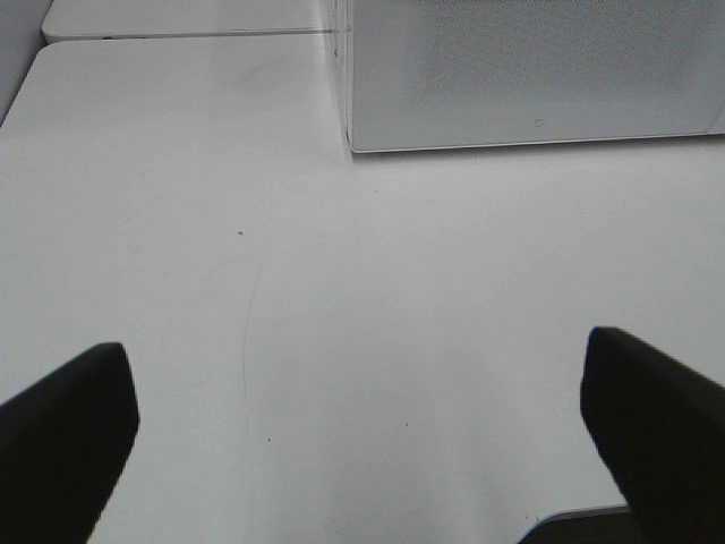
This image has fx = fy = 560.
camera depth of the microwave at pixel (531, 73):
48.4 centimeters
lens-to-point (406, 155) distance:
55.1 centimeters
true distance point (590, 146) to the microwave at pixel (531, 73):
12.1 centimeters
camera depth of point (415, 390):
38.9 centimeters
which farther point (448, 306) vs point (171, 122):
point (171, 122)
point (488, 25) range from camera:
44.7 centimeters
